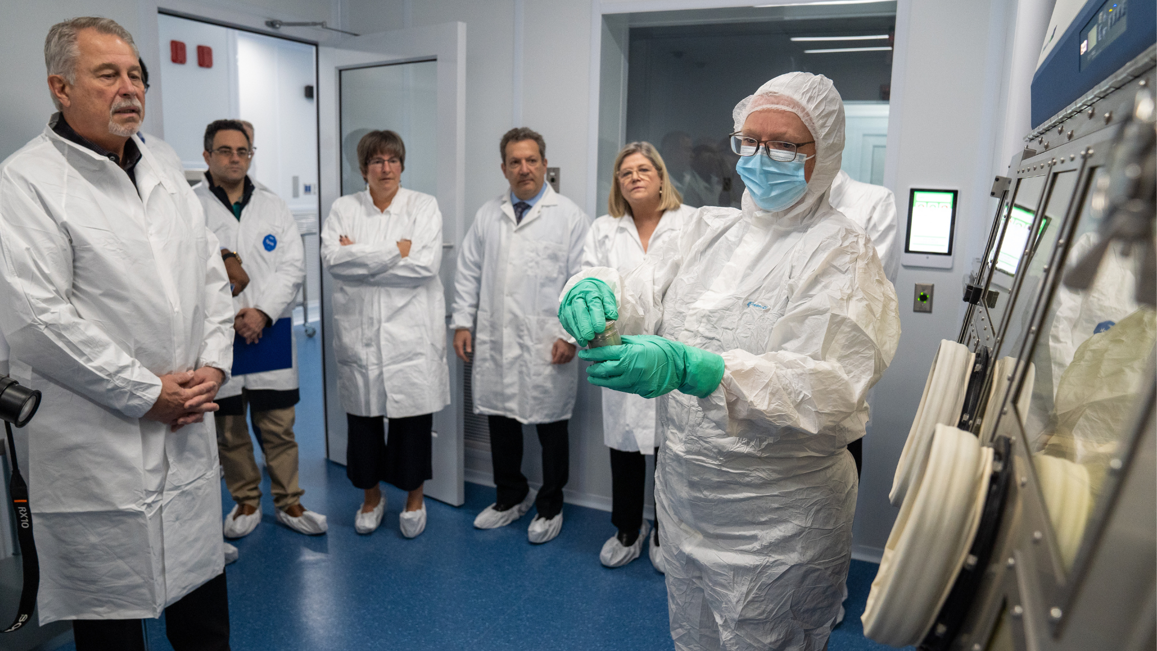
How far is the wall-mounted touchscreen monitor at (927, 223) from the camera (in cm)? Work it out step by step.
Opposite edges: (933, 188), (927, 267)
True size ≈ 25.6 cm
Size in the image = √((933 - 927)² + (267 - 188)²) = 79 px
Focal length ≈ 720 px
Depth = focal length · true size / size in the image = 720 · 25.6 / 79 = 233.3 cm
